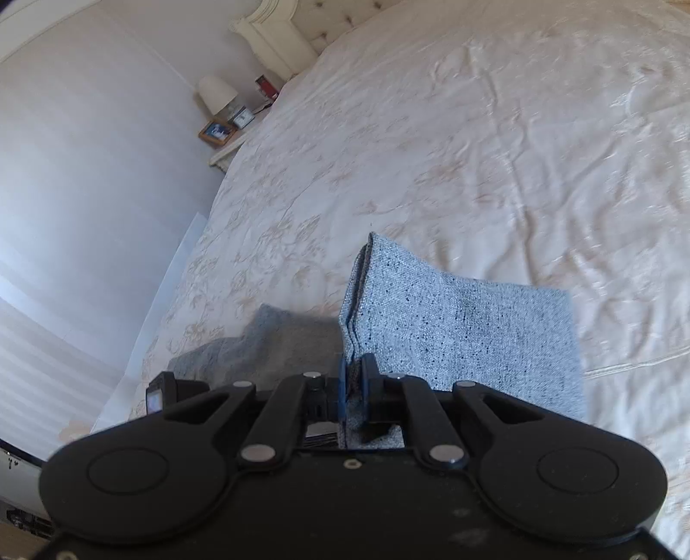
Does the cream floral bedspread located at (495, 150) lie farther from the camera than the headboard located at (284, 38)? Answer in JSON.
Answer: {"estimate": false}
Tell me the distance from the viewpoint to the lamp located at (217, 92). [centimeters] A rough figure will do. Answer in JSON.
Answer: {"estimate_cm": 156}
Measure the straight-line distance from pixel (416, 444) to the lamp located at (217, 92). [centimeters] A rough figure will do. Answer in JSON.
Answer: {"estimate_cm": 209}
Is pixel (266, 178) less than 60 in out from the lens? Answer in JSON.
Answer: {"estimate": true}
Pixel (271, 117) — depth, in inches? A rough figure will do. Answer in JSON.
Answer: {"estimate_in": 44}
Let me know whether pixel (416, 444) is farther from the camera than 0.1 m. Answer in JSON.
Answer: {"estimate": false}
